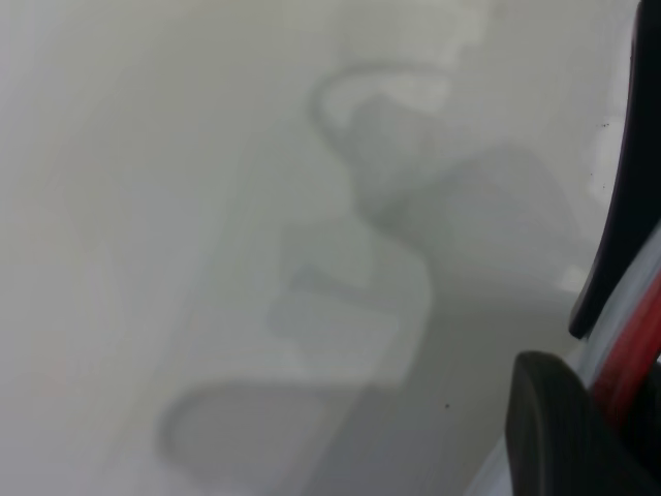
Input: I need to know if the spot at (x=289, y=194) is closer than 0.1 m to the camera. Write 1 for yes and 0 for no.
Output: 0
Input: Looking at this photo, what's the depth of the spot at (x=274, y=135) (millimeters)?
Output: 275 mm
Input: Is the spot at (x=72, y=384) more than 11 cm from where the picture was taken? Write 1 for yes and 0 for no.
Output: 1
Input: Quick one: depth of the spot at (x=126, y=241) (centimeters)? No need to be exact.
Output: 26 cm
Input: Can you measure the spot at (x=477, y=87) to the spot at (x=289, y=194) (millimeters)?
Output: 101 mm
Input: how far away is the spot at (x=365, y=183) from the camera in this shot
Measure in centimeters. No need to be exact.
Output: 27 cm
